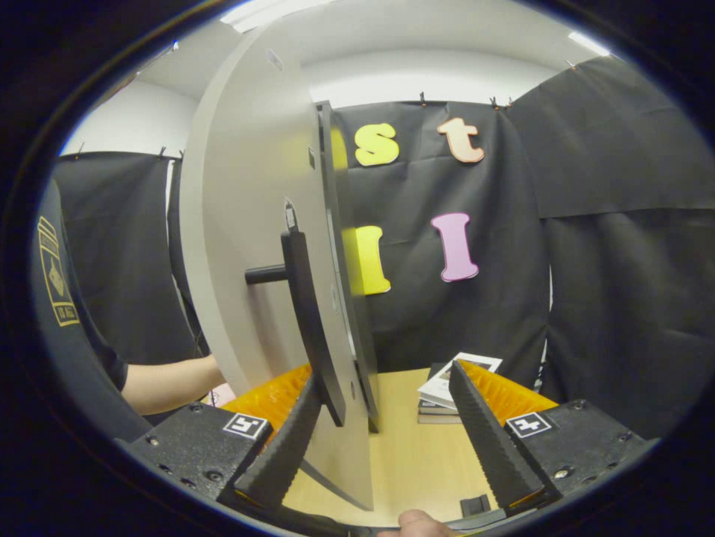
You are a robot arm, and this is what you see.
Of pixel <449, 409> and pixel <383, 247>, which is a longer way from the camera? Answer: Pixel <383, 247>
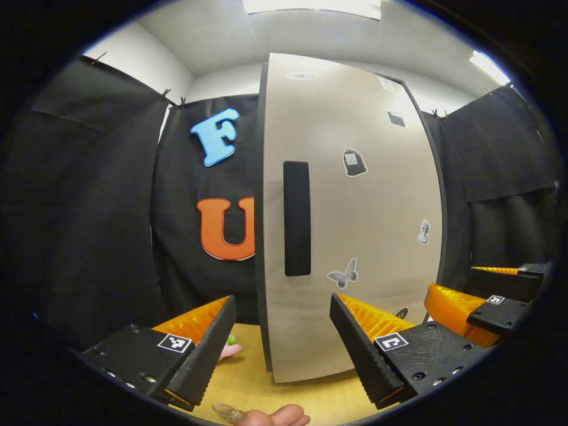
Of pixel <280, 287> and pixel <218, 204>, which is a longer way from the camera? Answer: Pixel <218, 204>
